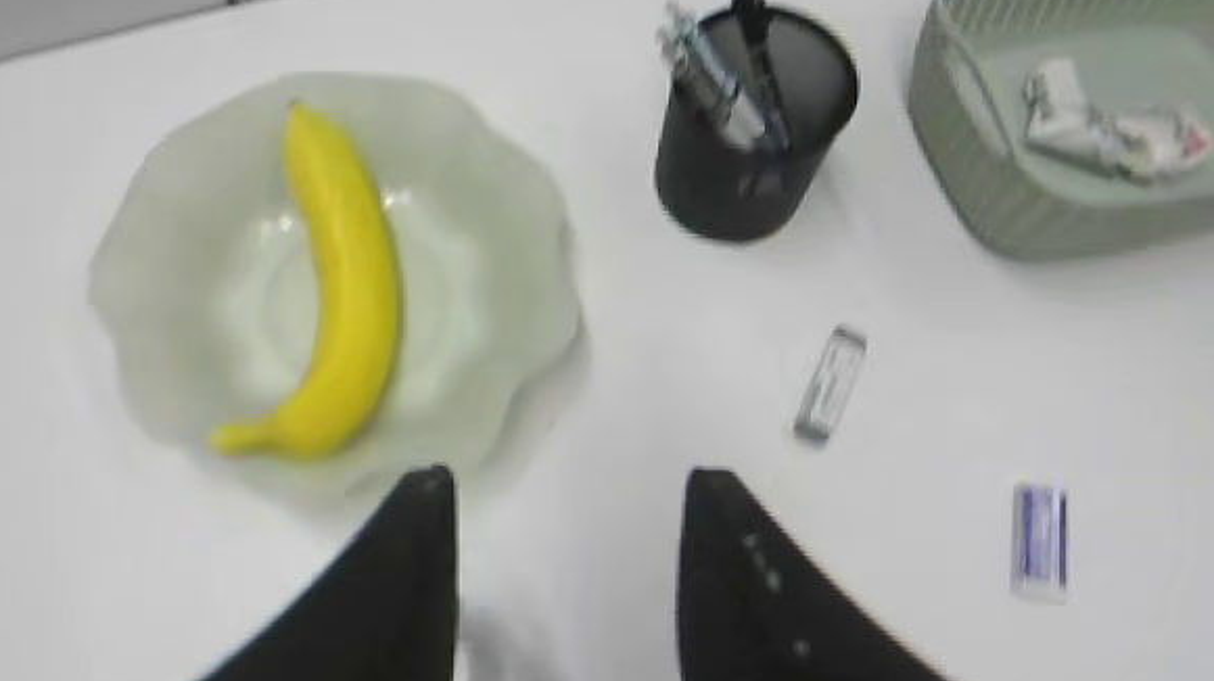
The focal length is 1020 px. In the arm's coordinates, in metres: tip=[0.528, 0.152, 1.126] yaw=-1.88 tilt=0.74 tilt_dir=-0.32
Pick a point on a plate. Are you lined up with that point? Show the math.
Plate: at (203, 289)
Where the gripper would land, going straight down: (543, 641)
Offset right in the image ≈ -0.165 m
Offset up in the image ≈ 0.157 m
Image right, in the arm's axes = (cos(yaw), sin(yaw)) = (cos(-1.88), sin(-1.88)) = (-0.304, -0.953)
Image up, in the arm's axes = (-sin(yaw), cos(yaw)) = (0.953, -0.304)
Move = offset right × image right + offset up × image up = -0.165 × (-0.304, -0.953) + 0.157 × (0.953, -0.304) = (0.200, 0.110) m
New position = tip + move = (0.528, 0.152) + (0.200, 0.110) = (0.728, 0.262) m
Length of the move = √(0.200² + 0.110²) = 0.228 m
Lined up (within 0.02 m)? 0.228 ≥ 0.02, so no
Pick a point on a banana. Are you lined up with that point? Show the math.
Banana: at (339, 393)
Where the gripper would land, going straight down: (543, 641)
Offset right in the image ≈ -0.089 m
Offset up in the image ≈ 0.099 m
Image right, in the arm's axes = (cos(yaw), sin(yaw)) = (cos(-1.88), sin(-1.88)) = (-0.304, -0.953)
Image up, in the arm's axes = (-sin(yaw), cos(yaw)) = (0.953, -0.304)
Move = offset right × image right + offset up × image up = -0.089 × (-0.304, -0.953) + 0.099 × (0.953, -0.304) = (0.121, 0.055) m
New position = tip + move = (0.528, 0.152) + (0.121, 0.055) = (0.649, 0.207) m
Length of the move = √(0.121² + 0.055²) = 0.133 m
Lined up (within 0.02 m)? 0.133 ≥ 0.02, so no
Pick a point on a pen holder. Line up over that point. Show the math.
Pen holder: at (728, 195)
Where the gripper would land, going straight down: (543, 641)
Offset right in the image ≈ 0.084 m
Offset up in the image ≈ 0.194 m
Image right, in the arm's axes = (cos(yaw), sin(yaw)) = (cos(-1.88), sin(-1.88)) = (-0.304, -0.953)
Image up, in the arm's axes = (-sin(yaw), cos(yaw)) = (0.953, -0.304)
Move = offset right × image right + offset up × image up = 0.084 × (-0.304, -0.953) + 0.194 × (0.953, -0.304) = (0.159, -0.139) m
New position = tip + move = (0.528, 0.152) + (0.159, -0.139) = (0.687, 0.013) m
Length of the move = √(0.159² + (-0.139)²) = 0.211 m
Lined up before moving (within 0.02 m)? 0.211 ≥ 0.02, so no
